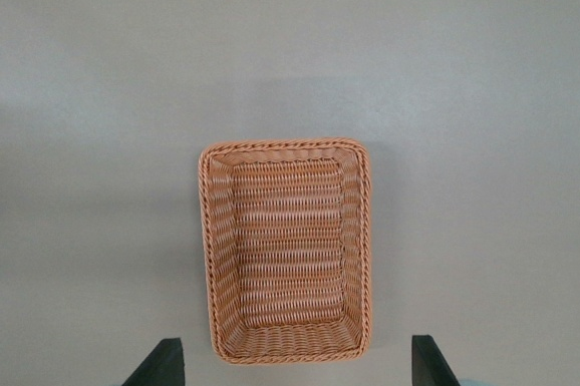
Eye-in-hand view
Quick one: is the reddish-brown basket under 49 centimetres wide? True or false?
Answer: True
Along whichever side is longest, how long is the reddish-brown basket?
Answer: I'd say 33.7 centimetres.
